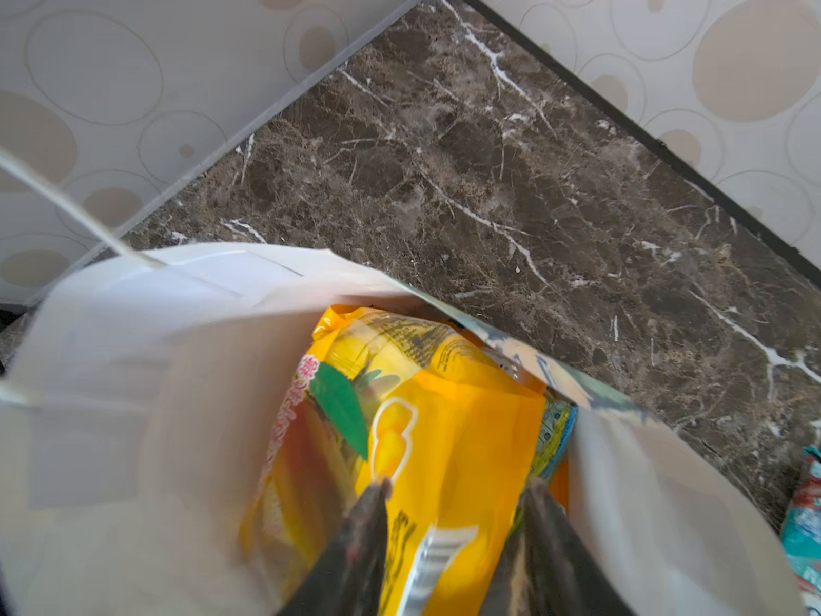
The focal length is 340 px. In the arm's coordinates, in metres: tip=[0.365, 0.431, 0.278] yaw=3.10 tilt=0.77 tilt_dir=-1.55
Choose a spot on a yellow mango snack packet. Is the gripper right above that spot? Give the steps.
Yellow mango snack packet: pixel (457, 421)
Where the gripper would land: (455, 479)
Error right in the image ≈ 0.001 m
Error up in the image ≈ 0.020 m
Image right, in the arm's axes = (cos(yaw), sin(yaw)) = (cos(3.10), sin(3.10)) = (-0.999, 0.042)
Image up, in the arm's axes = (-sin(yaw), cos(yaw)) = (-0.042, -0.999)
Move = error right × image right + error up × image up = 0.001 × (-0.999, 0.042) + 0.020 × (-0.042, -0.999) = (-0.002, -0.020) m
Target = tip + move = (0.365, 0.431) + (-0.002, -0.020) = (0.363, 0.411) m
Length of the move = √((-0.002)² + (-0.020)²) = 0.02010 m
Lined up (within 0.02 m)? 0.02010 ≥ 0.02, so no
